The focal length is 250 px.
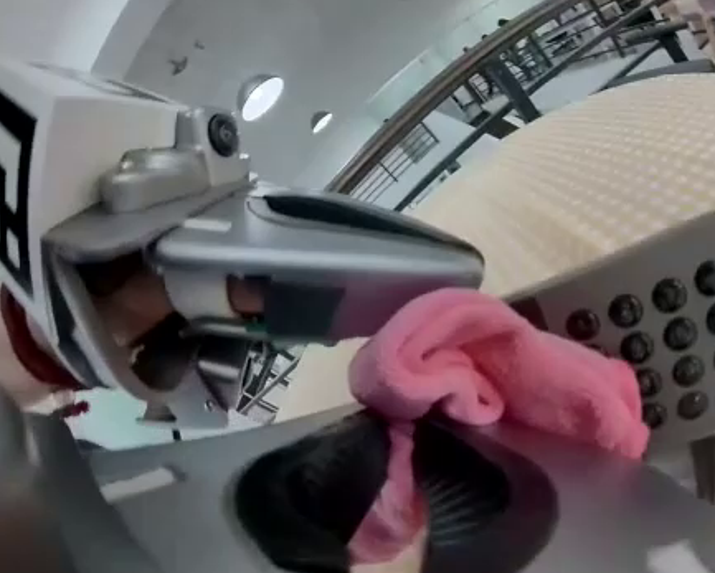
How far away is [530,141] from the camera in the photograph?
13.63 inches

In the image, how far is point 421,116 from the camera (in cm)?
63.7

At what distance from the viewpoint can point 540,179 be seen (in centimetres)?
25.9

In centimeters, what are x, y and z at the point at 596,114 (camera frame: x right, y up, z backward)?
(34.8, 26.6, -22.3)

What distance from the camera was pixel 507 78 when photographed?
1.800ft

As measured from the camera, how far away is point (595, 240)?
0.148m

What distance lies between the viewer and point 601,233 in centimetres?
14.5

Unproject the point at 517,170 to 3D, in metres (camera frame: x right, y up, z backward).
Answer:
(0.247, 0.186, -0.321)

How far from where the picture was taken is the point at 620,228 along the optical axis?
5.15 inches

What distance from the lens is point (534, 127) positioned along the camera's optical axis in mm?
368

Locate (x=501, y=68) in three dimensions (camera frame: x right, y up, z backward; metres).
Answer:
(0.415, 0.687, -0.539)

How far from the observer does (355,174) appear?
73.0 centimetres
